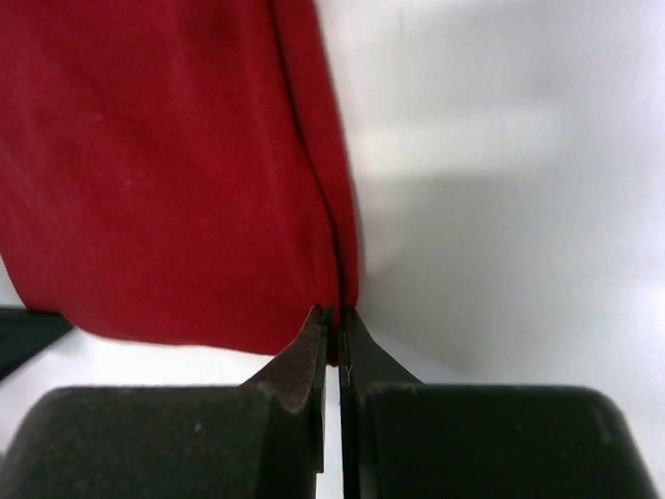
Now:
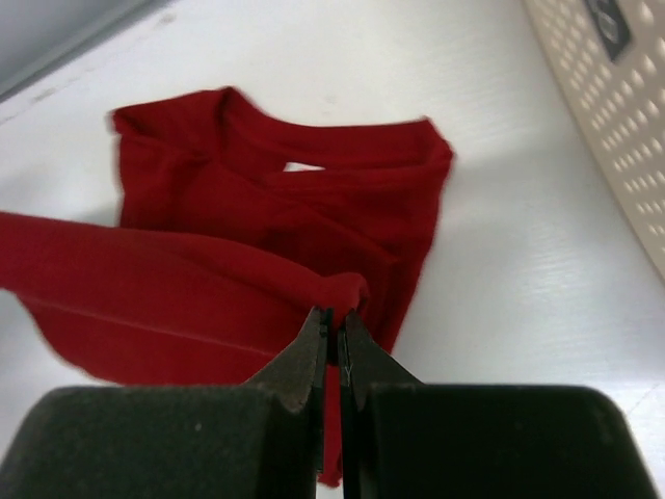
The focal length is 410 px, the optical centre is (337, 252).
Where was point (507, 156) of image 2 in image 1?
out of view
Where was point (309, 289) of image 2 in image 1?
moved
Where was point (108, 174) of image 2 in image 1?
out of view
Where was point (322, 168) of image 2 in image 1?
out of view
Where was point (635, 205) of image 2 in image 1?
out of view
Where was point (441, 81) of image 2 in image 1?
out of view
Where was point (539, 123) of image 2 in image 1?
out of view
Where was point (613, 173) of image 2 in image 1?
out of view
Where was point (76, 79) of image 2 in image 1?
out of view
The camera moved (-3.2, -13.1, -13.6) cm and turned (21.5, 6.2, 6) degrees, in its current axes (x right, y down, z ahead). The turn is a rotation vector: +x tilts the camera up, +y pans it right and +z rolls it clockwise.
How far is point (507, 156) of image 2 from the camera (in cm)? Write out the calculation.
Match in image 1: out of view, so can't triangulate
Depth ≈ 22.8 cm
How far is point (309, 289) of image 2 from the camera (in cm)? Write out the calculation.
Match in image 1: it moved, so can't triangulate
Depth ≈ 14.8 cm
